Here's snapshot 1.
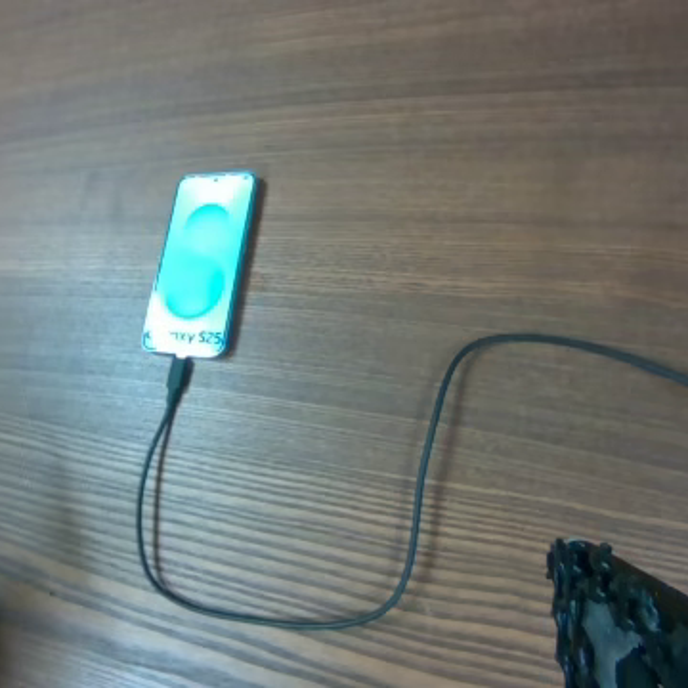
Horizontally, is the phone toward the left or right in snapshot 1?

left

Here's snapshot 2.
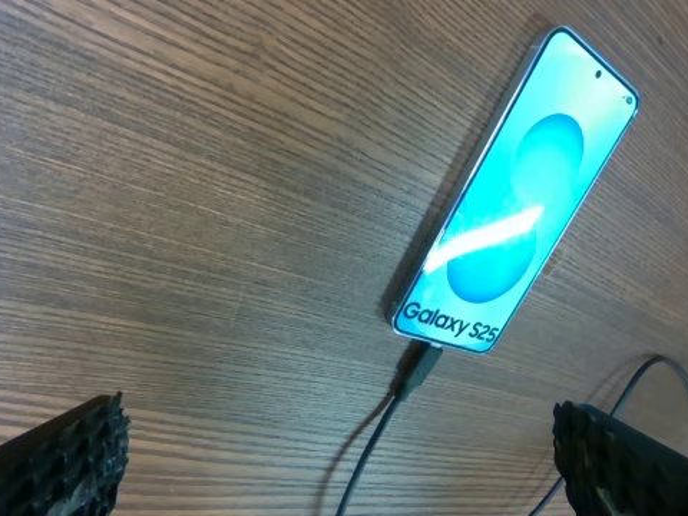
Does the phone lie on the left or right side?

right

